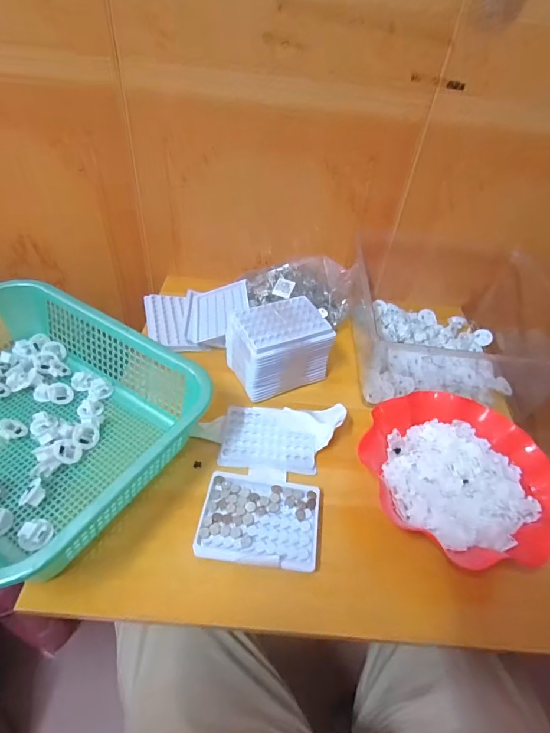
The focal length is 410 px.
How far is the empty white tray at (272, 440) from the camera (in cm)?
55.2
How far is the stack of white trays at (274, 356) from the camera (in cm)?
60.5
